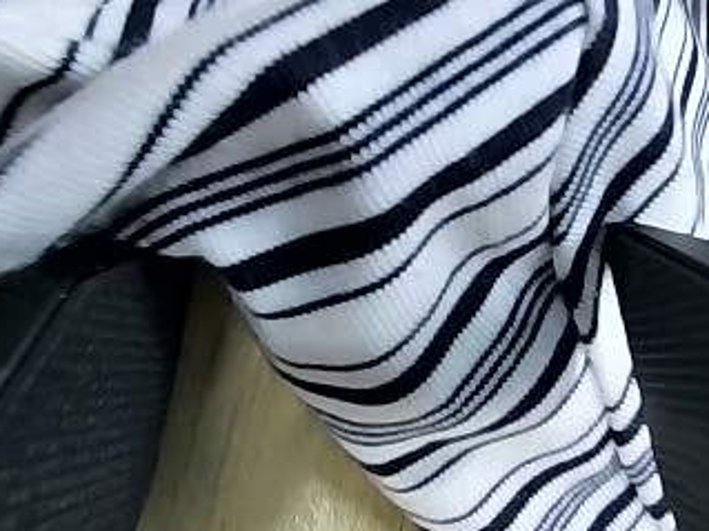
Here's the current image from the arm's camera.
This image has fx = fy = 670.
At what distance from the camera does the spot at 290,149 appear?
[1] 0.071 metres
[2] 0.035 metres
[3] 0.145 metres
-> [1]
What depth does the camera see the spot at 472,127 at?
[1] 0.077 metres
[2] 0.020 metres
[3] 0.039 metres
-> [1]
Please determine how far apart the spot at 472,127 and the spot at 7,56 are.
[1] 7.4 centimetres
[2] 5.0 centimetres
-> [2]
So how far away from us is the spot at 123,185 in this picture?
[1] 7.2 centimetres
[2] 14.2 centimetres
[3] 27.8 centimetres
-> [1]
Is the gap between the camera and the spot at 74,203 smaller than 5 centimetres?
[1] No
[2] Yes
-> [1]
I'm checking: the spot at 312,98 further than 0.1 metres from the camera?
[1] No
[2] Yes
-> [1]
